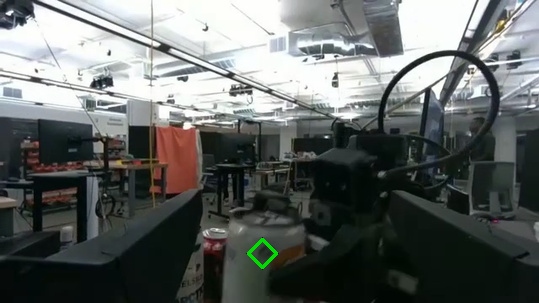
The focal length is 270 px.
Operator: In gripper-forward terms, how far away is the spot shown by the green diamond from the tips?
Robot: Still 4.6 cm.
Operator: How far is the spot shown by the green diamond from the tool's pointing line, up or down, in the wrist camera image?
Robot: Target offset 6.4 cm down.
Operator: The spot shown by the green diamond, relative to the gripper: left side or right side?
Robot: Left!
